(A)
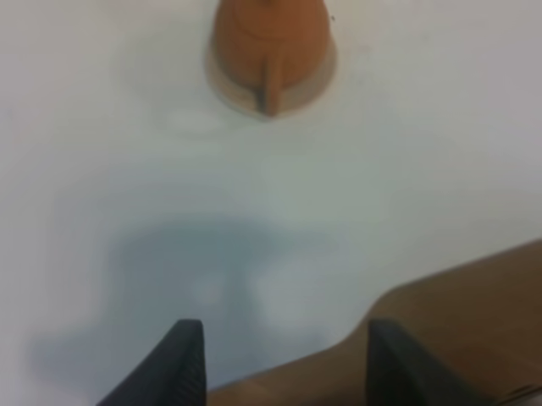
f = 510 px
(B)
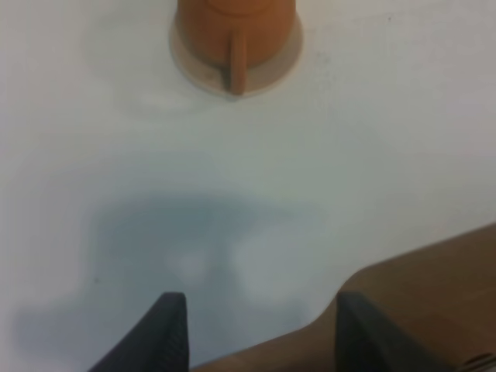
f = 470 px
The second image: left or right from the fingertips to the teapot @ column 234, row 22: left
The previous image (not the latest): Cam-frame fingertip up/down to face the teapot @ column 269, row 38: up
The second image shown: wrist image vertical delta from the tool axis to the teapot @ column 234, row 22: 5.4 centimetres up
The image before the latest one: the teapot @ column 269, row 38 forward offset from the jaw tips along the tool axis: 26.5 centimetres
